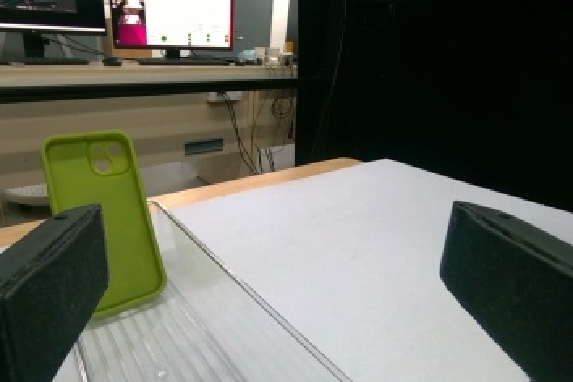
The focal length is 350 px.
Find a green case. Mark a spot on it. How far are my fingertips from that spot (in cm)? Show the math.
Where the fingertips would meet: at (267, 216), depth ~ 11.4 cm
Green case: at (89, 159), depth ~ 30.7 cm
Forward = object depth - fingertip depth = 30.7 - 11.4 = 19.3 cm
Right of the fingertips ~ -13.9 cm
Down from the fingertips ~ -3.7 cm
Straight-line distance = sqrt(forward**2 + right**2 + down**2) = sqrt(19.3**2 + (-13.9)**2 + (-3.7)**2) = 24.1 cm
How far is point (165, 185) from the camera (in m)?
2.24
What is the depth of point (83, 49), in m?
1.84
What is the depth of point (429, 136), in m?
1.28
